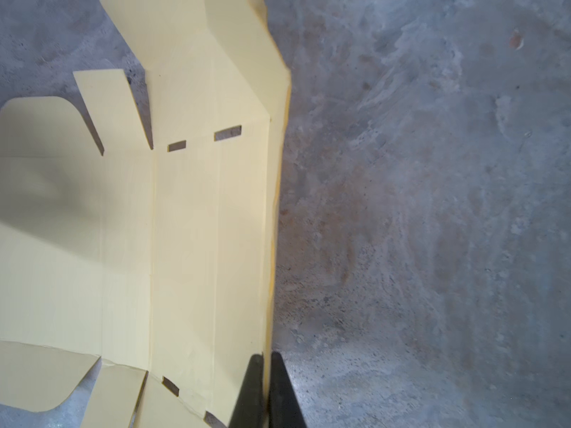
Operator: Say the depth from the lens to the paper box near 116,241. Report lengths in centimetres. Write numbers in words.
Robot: sixteen centimetres
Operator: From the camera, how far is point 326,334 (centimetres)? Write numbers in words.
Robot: sixteen centimetres
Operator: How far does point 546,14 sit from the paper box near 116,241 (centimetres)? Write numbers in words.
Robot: thirty centimetres
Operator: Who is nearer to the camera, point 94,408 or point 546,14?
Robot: point 94,408
